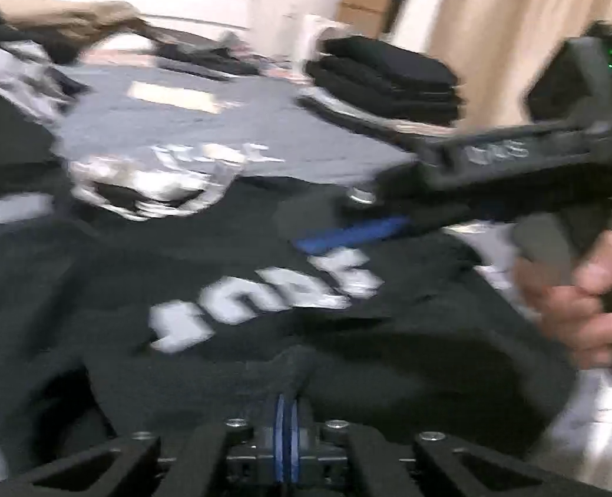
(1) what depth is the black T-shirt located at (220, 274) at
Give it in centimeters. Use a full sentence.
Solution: The black T-shirt located at (220, 274) sits 34.2 cm from the camera.
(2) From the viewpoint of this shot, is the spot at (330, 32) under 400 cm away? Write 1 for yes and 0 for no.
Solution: 1
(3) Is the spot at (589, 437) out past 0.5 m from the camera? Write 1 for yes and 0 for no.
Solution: 0
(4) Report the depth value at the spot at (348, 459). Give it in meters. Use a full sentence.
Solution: The spot at (348, 459) has a depth from the camera of 0.093 m.
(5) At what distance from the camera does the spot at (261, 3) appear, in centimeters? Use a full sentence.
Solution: From the lens, the spot at (261, 3) is about 194.2 cm away.
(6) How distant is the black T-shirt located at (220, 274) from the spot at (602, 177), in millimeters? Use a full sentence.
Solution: Measured in 3D, the distance from the spot at (602, 177) to the black T-shirt located at (220, 274) is 273 mm.
